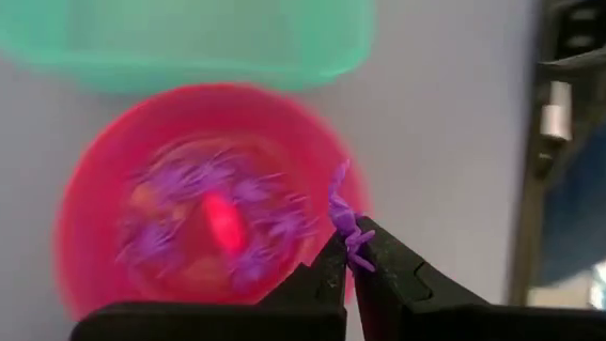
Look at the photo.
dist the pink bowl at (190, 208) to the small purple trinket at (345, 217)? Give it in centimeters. 9.2 centimeters.
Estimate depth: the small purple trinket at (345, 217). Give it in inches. 4.1 inches.
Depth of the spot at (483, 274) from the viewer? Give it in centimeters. 23.9 centimeters.
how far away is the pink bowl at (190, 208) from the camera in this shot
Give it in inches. 6.6 inches.
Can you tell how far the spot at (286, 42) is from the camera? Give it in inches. 7.5 inches.
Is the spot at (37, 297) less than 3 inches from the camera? No.
